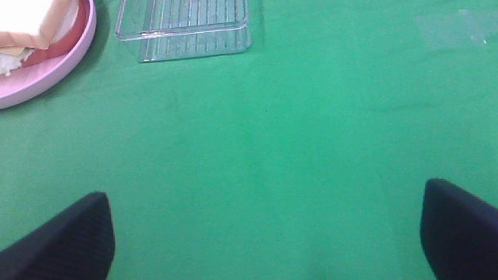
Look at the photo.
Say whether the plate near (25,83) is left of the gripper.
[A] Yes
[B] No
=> A
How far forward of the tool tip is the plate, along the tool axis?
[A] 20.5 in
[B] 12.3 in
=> B
